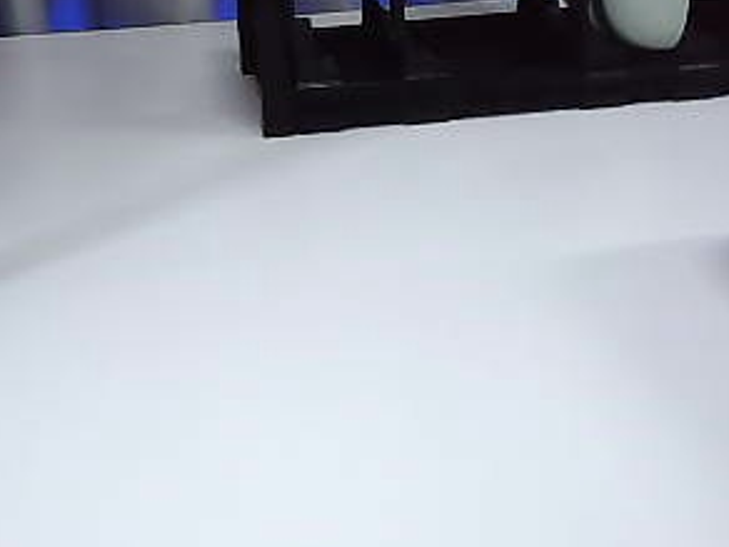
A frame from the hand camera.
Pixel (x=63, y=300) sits 417 millimeters from the camera.
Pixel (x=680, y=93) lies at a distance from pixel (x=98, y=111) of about 300 millimeters.
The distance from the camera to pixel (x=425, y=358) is 382 millimeters.
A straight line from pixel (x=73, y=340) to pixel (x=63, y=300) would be 30 millimeters long.
